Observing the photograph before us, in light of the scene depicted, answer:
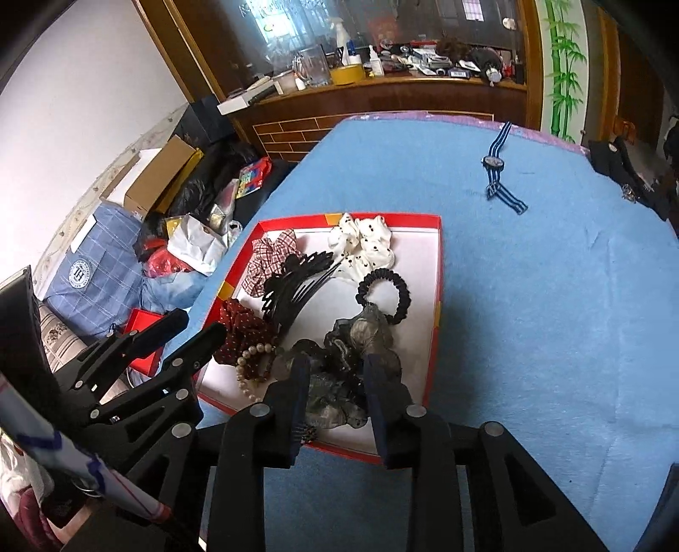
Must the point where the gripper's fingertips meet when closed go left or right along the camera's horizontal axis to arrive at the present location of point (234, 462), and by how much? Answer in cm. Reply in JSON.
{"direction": "left", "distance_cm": 2.9}

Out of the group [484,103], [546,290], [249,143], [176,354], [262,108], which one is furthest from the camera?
[249,143]

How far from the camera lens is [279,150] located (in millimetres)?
1032

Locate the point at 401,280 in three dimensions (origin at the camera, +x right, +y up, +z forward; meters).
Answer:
(0.069, 0.014, 0.262)

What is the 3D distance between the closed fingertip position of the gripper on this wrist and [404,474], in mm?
143

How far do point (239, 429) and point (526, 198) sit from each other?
0.44 metres

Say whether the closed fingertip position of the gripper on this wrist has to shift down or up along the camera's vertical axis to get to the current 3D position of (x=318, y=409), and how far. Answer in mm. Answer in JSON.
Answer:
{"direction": "down", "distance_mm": 55}

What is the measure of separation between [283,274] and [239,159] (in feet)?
3.38

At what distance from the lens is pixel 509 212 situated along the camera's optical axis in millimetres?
294

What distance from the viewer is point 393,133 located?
48.2 centimetres

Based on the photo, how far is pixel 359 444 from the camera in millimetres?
203

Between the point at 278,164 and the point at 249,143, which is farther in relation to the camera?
the point at 249,143

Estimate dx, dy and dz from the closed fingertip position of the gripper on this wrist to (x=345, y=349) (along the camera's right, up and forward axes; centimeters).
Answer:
(0.8, -1.0, 8.8)

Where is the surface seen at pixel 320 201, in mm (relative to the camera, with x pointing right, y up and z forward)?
(-24, 150, 407)

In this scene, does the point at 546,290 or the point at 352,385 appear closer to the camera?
the point at 352,385

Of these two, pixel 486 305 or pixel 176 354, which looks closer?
pixel 176 354

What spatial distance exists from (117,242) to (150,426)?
3.979 ft

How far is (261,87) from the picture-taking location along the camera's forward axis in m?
0.79

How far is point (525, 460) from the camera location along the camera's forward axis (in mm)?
49

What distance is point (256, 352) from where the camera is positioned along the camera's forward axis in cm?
26.8

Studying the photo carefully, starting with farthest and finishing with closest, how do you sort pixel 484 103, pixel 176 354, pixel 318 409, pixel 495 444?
pixel 484 103, pixel 318 409, pixel 176 354, pixel 495 444

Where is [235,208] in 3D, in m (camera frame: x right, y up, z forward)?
(-0.410, 0.351, 0.984)

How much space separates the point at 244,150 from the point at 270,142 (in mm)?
146

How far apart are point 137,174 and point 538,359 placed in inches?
57.84

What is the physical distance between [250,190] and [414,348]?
96.4 centimetres

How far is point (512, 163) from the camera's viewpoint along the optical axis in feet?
1.14

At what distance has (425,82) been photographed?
0.51 metres
